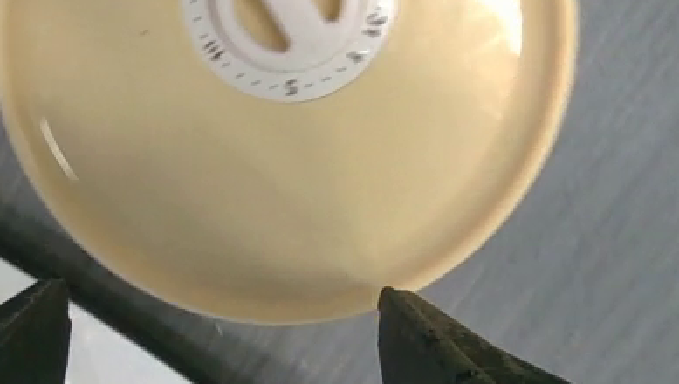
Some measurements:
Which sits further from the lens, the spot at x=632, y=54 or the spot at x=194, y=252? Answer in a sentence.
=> Of the pair the spot at x=194, y=252 and the spot at x=632, y=54, the one farther out is the spot at x=632, y=54.
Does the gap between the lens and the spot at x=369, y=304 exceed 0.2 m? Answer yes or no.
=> no
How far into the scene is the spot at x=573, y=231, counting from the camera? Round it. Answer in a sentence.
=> From the lens, the spot at x=573, y=231 is about 0.24 m away.
